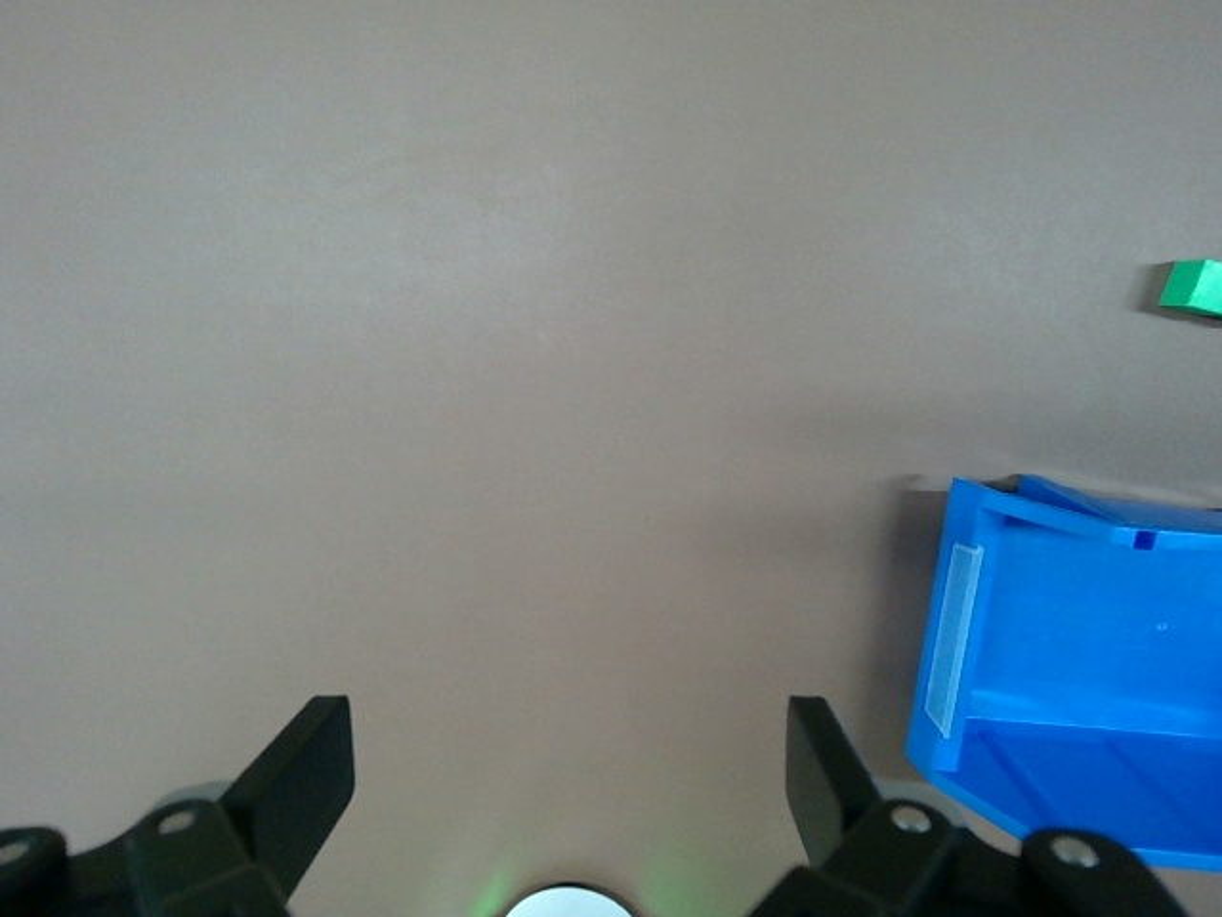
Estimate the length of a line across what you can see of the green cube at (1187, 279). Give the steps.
True size ~ 4.0 cm
Opposite edges: (1187, 260), (1187, 312)
Size in the image = 312 - 260 = 52 px
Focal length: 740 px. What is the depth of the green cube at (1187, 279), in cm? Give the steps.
Distance from the camera = focal length * true size / size in the image = 740 * 4.0 / 52 = 56.9 cm
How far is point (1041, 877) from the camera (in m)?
0.093
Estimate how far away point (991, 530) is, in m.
0.549
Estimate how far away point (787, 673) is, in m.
0.654
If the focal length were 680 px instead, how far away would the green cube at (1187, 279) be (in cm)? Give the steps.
Distance from the camera = focal length * true size / size in the image = 680 * 4.0 / 52 = 52.3 cm
